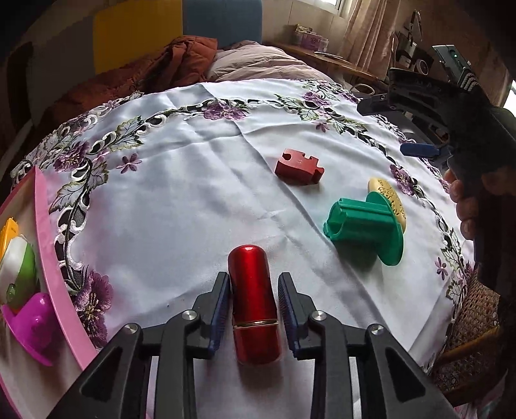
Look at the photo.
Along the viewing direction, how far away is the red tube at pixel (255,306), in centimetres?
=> 10.1 centimetres.
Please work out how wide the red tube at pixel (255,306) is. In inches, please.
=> 1.0 inches.
